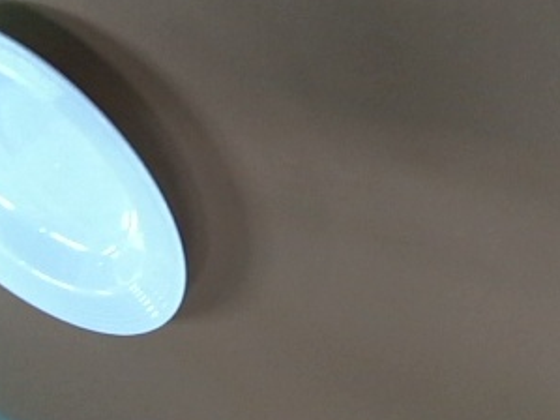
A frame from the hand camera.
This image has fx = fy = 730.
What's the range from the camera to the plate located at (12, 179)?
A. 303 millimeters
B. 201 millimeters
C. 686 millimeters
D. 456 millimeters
D
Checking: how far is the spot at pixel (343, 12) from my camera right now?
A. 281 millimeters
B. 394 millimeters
A
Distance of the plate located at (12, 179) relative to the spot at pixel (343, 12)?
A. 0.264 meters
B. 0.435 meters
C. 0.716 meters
A
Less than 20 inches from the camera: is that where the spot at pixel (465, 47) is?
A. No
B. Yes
B
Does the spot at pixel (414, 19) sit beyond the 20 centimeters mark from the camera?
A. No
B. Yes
B
